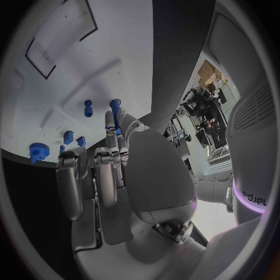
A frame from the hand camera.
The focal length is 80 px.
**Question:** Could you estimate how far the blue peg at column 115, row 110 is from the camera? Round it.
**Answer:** Relative to the camera, the blue peg at column 115, row 110 sits at a depth of 13 cm.

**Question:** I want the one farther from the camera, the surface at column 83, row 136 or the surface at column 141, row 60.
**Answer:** As for the surface at column 83, row 136 and the surface at column 141, row 60, the farther away is the surface at column 83, row 136.

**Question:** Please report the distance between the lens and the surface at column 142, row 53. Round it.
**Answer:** The depth of the surface at column 142, row 53 is 9 cm.

